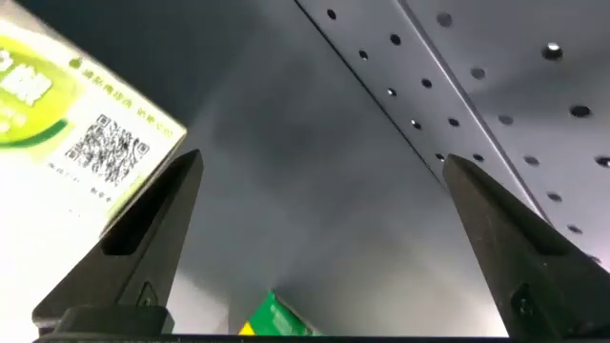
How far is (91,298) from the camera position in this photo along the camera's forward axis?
64 mm

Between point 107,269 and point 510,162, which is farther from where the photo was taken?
point 510,162

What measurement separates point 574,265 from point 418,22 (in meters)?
0.101

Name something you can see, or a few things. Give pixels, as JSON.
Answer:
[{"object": "square code", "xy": [109, 148]}]

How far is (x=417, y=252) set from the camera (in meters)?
0.204

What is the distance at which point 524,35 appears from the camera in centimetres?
10.5

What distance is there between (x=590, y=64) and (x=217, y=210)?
16.0 cm

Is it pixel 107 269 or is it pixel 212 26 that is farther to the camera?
pixel 212 26

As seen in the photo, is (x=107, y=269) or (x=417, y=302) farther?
(x=417, y=302)

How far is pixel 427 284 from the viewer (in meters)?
0.208

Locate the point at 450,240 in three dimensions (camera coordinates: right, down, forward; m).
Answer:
(0.100, 0.048, 0.212)

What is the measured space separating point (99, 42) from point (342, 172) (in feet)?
0.450

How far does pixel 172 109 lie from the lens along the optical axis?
154mm

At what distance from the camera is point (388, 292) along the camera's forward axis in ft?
0.649

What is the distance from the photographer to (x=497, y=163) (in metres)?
0.159

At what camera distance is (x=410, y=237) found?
0.659ft

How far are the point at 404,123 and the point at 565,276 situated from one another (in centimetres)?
12.4

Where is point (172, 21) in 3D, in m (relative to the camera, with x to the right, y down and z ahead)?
(-0.065, -0.073, 0.151)
